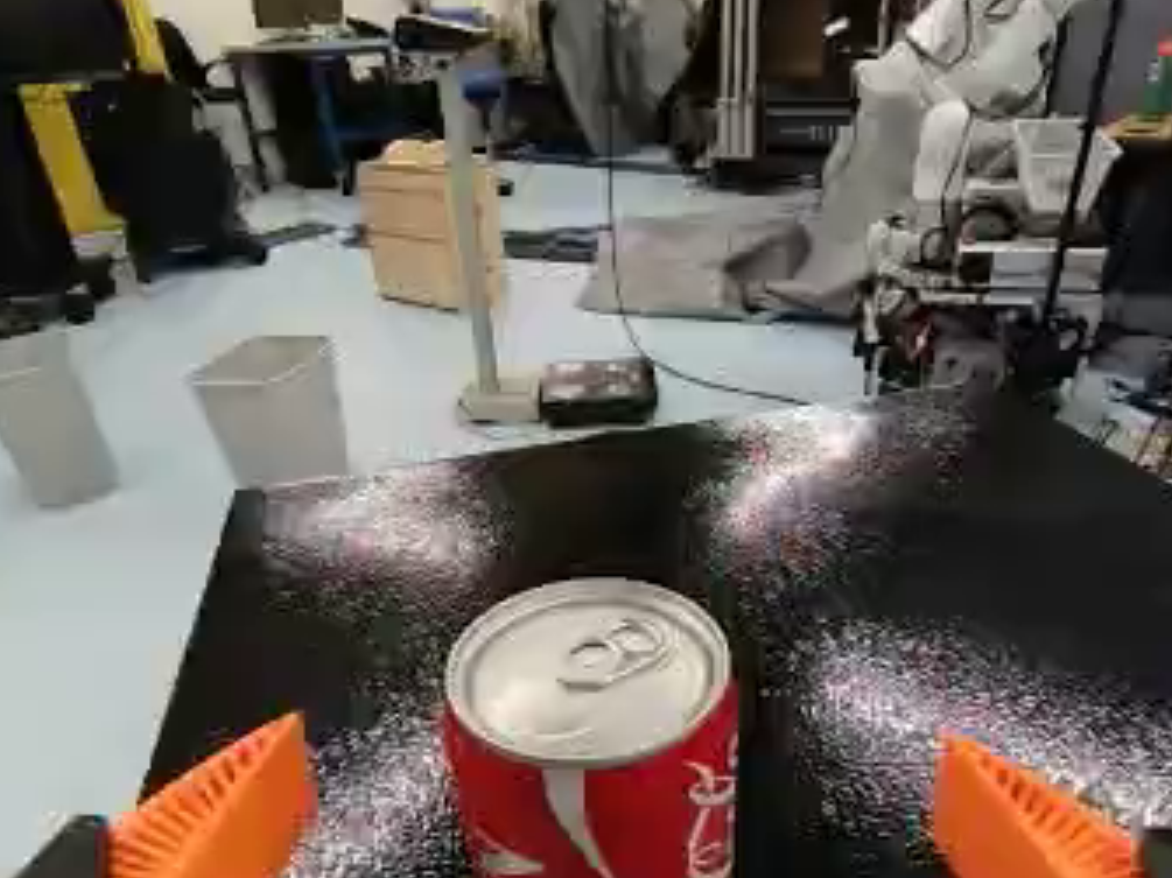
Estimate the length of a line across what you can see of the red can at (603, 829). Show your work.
Real size ≈ 5.2 cm
Endpoints: (463, 829), (732, 829)
Size in the image = 732 − 463 = 269 px
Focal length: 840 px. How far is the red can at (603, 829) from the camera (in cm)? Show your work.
Distance from the camera = focal length × real size / size in the image = 840 × 5.2 / 269 = 16.2 cm
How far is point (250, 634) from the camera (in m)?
0.367
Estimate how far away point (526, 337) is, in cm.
324.3
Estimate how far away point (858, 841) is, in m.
0.257
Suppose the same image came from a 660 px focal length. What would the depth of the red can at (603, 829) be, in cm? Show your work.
Distance from the camera = focal length × real size / size in the image = 660 × 5.2 / 269 = 12.8 cm
